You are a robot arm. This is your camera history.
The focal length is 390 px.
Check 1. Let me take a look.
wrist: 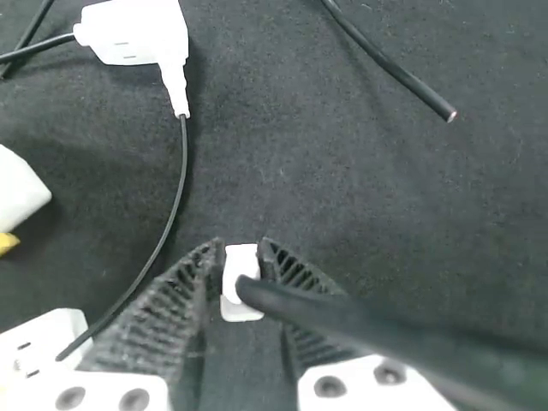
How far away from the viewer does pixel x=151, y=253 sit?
19 cm
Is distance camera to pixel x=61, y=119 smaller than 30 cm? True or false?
true
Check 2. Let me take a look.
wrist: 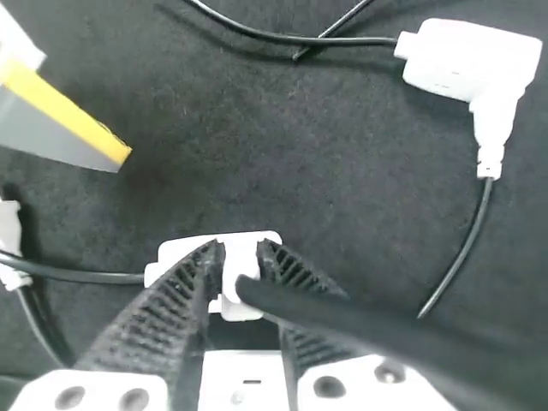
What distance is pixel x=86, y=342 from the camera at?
16 cm
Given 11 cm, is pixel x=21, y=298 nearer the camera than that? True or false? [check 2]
false
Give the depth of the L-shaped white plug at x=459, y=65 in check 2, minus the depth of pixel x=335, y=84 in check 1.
-5 cm
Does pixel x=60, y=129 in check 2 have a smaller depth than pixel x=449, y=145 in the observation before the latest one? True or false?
true
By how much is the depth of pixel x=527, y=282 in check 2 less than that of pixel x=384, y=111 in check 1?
5 cm
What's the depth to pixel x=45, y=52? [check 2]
20 cm
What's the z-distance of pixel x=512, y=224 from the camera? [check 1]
20 cm
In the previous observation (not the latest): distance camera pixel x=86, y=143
20 cm
